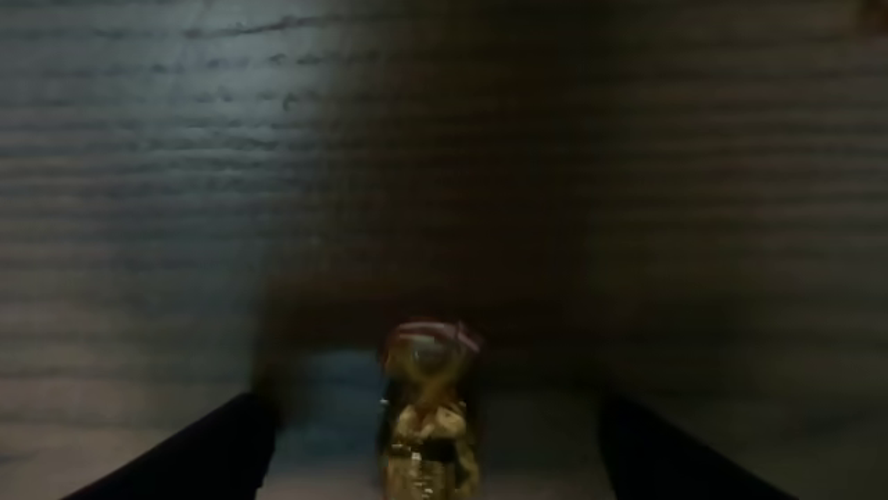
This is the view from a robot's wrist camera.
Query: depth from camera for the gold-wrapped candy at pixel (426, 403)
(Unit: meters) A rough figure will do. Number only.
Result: 0.09
